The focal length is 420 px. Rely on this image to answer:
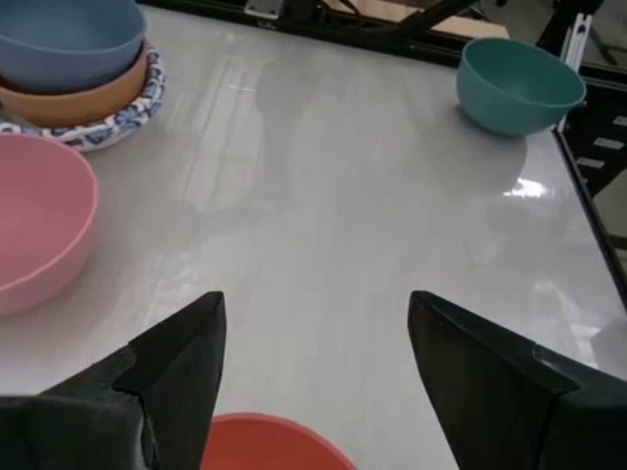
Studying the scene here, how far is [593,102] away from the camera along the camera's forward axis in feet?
2.30

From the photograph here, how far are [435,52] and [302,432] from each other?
1.990 feet

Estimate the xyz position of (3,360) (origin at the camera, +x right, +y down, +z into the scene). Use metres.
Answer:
(-0.221, 0.090, 0.280)

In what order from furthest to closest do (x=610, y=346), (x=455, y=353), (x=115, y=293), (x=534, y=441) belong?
(x=610, y=346) > (x=115, y=293) > (x=455, y=353) > (x=534, y=441)

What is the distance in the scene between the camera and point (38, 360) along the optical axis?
0.28 m

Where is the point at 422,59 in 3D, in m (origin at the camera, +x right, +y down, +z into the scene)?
(0.166, -0.271, 0.668)

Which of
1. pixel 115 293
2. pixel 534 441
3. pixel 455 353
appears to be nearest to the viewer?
pixel 534 441

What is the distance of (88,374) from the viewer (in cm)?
6.2

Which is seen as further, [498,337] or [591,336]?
[591,336]

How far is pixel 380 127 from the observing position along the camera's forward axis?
21.37 inches

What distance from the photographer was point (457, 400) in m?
0.09

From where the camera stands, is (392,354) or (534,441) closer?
(534,441)

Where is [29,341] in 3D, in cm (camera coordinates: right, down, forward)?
(-20.9, 7.8, 29.2)

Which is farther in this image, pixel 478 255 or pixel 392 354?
pixel 478 255

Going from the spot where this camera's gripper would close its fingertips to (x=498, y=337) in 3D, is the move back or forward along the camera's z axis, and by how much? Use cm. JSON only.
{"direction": "back", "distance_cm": 3.0}

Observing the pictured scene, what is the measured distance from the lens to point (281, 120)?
51.3 centimetres

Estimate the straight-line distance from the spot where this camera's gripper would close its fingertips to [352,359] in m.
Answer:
0.25

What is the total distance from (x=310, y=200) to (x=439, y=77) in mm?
348

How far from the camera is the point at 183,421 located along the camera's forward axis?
0.07 meters

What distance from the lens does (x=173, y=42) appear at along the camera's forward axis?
576 mm

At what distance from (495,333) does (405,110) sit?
53.7 cm

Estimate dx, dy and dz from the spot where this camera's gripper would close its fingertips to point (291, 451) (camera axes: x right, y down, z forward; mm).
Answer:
(-13, 103, 128)

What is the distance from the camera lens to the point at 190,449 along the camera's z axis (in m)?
0.08

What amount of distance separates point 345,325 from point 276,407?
9.1 cm

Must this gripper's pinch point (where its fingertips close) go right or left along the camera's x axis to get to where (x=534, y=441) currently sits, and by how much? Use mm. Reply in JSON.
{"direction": "right", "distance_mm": 32}

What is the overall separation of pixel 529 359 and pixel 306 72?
575 mm

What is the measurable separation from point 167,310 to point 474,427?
0.29m
